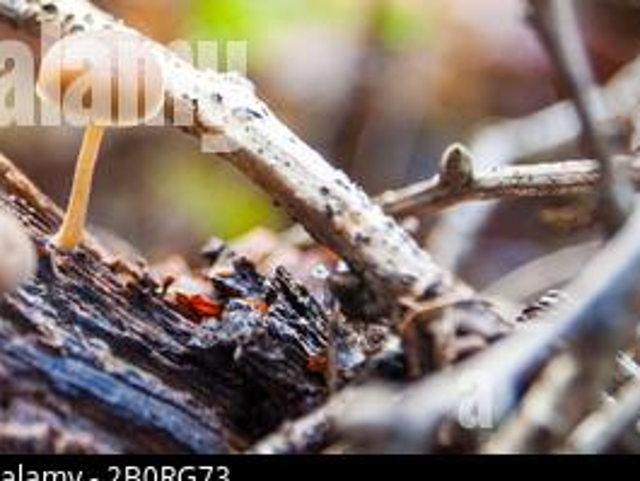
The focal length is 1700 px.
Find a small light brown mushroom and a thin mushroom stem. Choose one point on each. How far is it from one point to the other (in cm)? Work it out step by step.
Small light brown mushroom: at (97, 100), depth ~ 20.1 cm
Thin mushroom stem: at (80, 187), depth ~ 21.1 cm
Difference in the image plane ~ 1.1 cm
Depth difference = 21.1 - 20.1 = 1.0 cm
Straight-line distance = sqrt(difference in the image plane**2 + depth difference**2) = sqrt(1.1**2 + 1.0**2) = 1.5 cm
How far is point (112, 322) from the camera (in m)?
0.21
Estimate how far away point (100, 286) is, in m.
0.21
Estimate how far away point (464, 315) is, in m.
0.19
